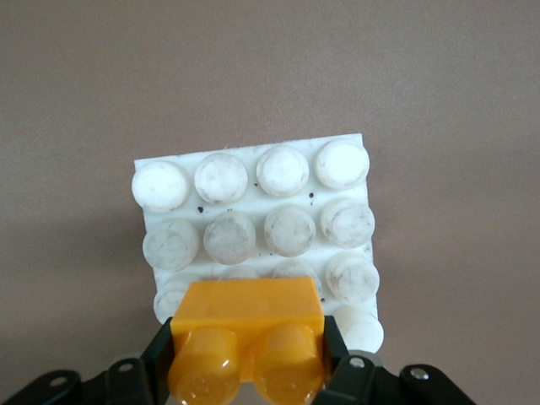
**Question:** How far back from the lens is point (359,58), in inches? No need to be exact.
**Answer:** ~7 inches.

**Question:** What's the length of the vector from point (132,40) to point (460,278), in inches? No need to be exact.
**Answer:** ~9 inches.

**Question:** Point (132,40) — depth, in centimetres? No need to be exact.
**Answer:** ~17 centimetres.

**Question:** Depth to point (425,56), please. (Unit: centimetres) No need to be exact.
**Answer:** ~18 centimetres.

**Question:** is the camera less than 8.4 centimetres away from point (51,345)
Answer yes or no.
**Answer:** No.

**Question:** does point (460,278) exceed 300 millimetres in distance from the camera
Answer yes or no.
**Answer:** No.

